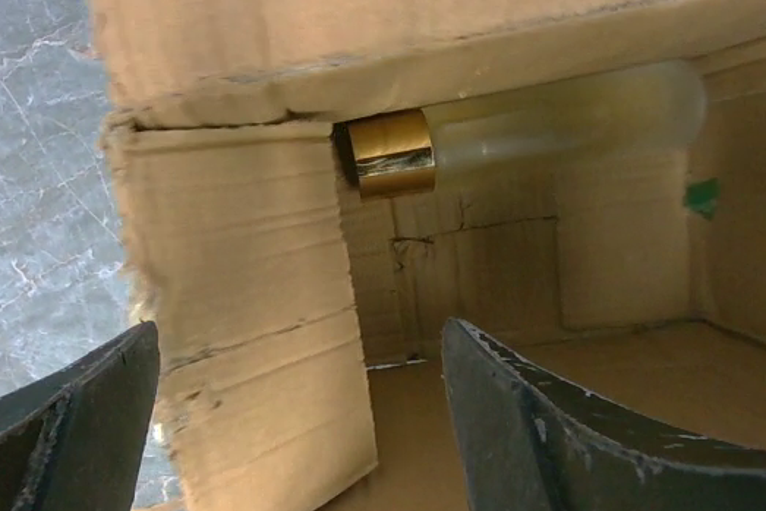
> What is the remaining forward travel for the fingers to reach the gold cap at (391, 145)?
0.138 meters ahead.
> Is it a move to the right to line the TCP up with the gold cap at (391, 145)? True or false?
True
